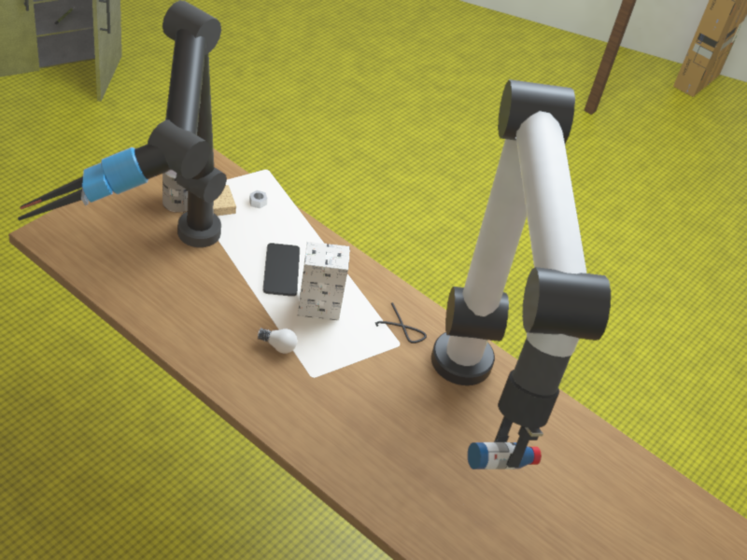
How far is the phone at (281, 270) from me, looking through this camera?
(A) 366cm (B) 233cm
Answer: B
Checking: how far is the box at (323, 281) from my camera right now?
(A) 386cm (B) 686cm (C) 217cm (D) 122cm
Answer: C
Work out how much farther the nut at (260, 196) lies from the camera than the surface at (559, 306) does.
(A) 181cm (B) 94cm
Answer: B
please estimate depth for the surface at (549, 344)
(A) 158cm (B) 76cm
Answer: A
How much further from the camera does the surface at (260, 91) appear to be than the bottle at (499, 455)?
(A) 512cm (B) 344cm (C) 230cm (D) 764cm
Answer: C
